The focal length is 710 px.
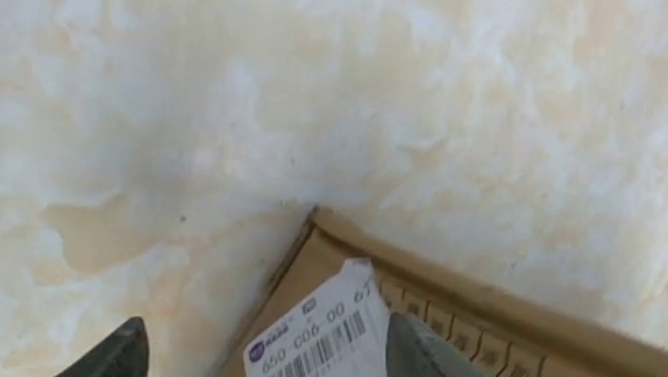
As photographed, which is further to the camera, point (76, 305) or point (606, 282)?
point (606, 282)

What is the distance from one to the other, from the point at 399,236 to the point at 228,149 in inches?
3.72

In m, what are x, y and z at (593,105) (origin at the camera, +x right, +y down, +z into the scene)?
(0.131, -0.042, 0.378)

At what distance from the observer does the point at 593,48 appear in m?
0.370

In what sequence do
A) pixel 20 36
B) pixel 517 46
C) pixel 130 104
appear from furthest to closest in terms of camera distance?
pixel 517 46, pixel 130 104, pixel 20 36

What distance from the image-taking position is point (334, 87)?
0.966 feet

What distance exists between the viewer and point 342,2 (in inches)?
11.44

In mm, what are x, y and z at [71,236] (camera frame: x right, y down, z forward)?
(-95, 17, 247)

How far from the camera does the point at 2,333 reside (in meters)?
0.239

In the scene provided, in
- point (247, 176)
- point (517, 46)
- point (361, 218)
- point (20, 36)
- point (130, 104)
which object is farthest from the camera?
point (517, 46)

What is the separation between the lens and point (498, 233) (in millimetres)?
357

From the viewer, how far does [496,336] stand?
0.643 feet

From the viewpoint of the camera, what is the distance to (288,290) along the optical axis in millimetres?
281

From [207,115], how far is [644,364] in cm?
17.2

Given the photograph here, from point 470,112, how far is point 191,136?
13.6 cm

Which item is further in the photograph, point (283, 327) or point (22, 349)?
point (283, 327)

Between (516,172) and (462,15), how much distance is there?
0.272 ft

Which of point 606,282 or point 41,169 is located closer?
point 41,169

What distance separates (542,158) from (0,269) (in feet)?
0.843

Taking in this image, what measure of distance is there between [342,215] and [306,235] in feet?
0.070

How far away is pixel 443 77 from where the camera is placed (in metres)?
0.324

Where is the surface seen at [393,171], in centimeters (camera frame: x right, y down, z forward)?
(2.5, -0.7, 31.8)

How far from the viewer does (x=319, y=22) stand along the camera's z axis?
28.6 centimetres
